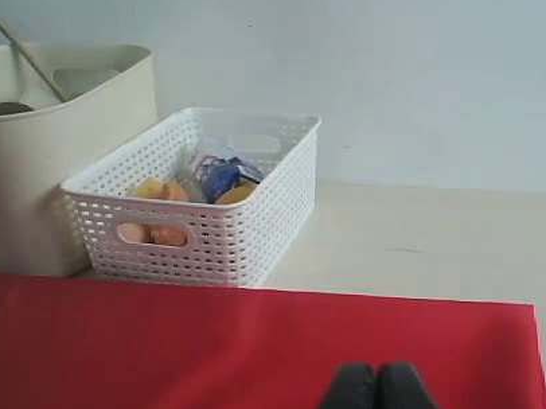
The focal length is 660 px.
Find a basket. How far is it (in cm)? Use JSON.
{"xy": [237, 242], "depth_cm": 48.3}
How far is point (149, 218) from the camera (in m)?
0.481
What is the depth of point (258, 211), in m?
0.501
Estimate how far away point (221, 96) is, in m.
0.694
